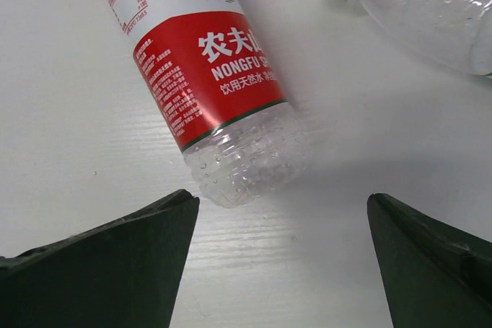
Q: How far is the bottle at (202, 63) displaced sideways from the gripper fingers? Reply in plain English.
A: The lateral move that lines the hand up with the bottle at (202, 63) is 3.5 cm to the left.
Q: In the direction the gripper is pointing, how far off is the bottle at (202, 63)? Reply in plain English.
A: Counting only the direction the gripper points, the bottle at (202, 63) is ahead of the jaw tips by 4.0 cm.
